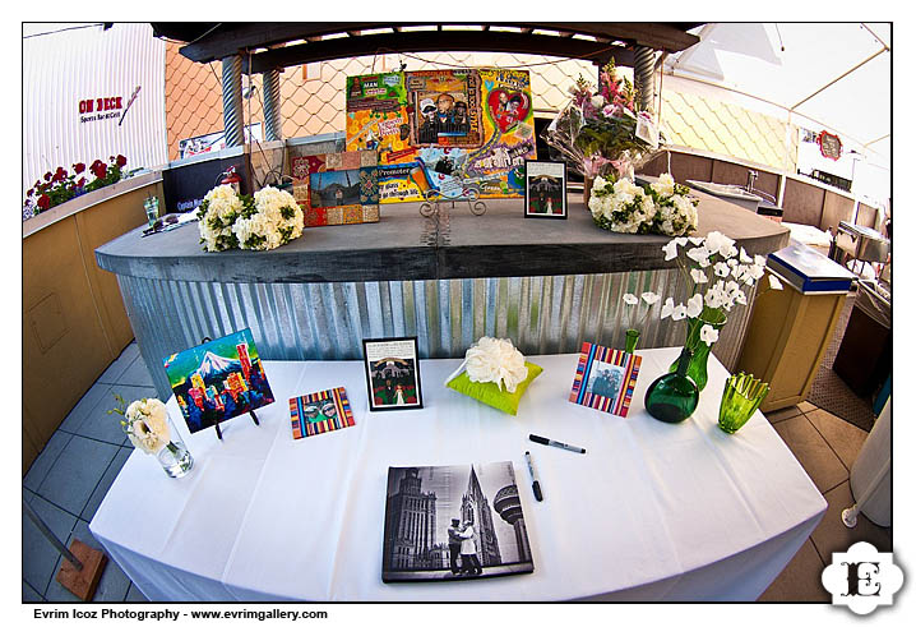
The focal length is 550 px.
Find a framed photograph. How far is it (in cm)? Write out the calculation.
Pixel: (453, 524)
Edge pixels: (385, 528), (524, 521)
Span in pixels = √((524 − 385)² + (528 − 521)²) = 139 px
Actual span ≈ 28.5 cm
Depth = focal length × actual span ÷ span in pixels = 550 × 28.5 ÷ 139 = 112.8 cm
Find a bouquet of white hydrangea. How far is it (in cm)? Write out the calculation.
Pixel: (643, 207)
Edge pixels: (588, 201), (695, 212)
Span in pixels = √((695 − 588)² + (212 − 201)²) = 108 px
Actual span ≈ 31.5 cm
Depth = focal length × actual span ÷ span in pixels = 550 × 31.5 ÷ 108 = 160.4 cm
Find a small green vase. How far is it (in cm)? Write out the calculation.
Pixel: (701, 345)
Edge pixels: (697, 388), (709, 309)
Span in pixels = √((709 − 697)² + (388 − 309)²) = 80 px
Actual span ≈ 19.6 cm
Depth = focal length × actual span ÷ span in pixels = 550 × 19.6 ÷ 80 = 134.8 cm
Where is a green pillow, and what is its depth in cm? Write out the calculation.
Pixel: (494, 390)
Edge pixels: (448, 386), (542, 370)
Span in pixels = √((542 − 448)² + (386 − 370)²) = 95 px
Actual span ≈ 24.8 cm
Depth = focal length × actual span ÷ span in pixels = 550 × 24.8 ÷ 95 = 143.6 cm
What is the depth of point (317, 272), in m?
1.488
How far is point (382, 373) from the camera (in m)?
1.405
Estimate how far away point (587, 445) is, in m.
1.306
